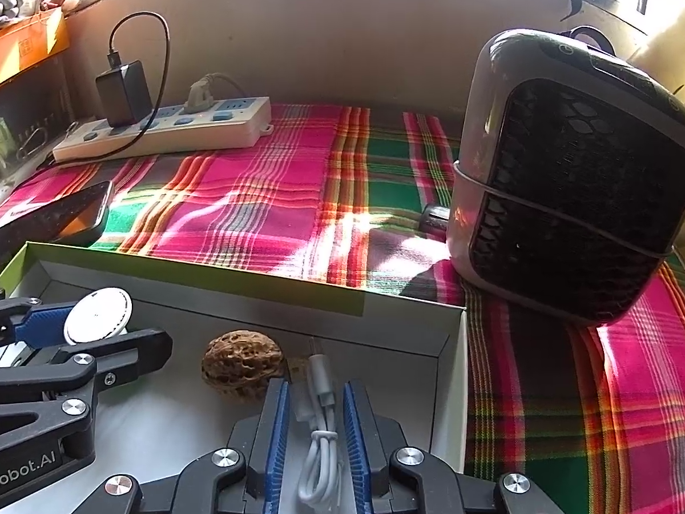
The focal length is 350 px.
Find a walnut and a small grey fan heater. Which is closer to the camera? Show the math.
Walnut: pixel (240, 362), depth: about 12.2 cm
Small grey fan heater: pixel (579, 167), depth: about 10.0 cm
Depths: 10.0 < 12.2
Closer to the camera: small grey fan heater
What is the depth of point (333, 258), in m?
0.19
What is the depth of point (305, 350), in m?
0.15
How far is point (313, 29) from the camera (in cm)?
31.7
